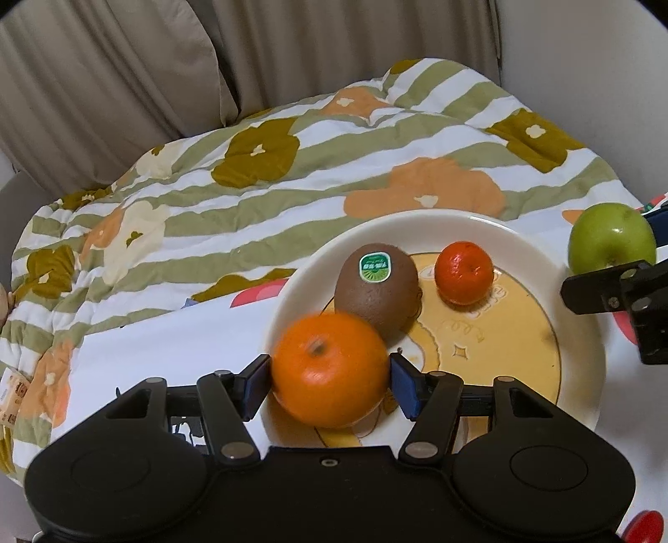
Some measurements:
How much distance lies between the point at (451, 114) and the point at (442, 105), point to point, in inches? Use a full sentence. The distance of the point at (451, 114) from the point at (442, 105) is about 1.6 inches.
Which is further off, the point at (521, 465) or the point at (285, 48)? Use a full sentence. Of the point at (521, 465) and the point at (285, 48), the one sitting further away is the point at (285, 48).
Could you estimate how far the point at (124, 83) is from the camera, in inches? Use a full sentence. The camera's distance to the point at (124, 83) comes out to 29.7 inches.
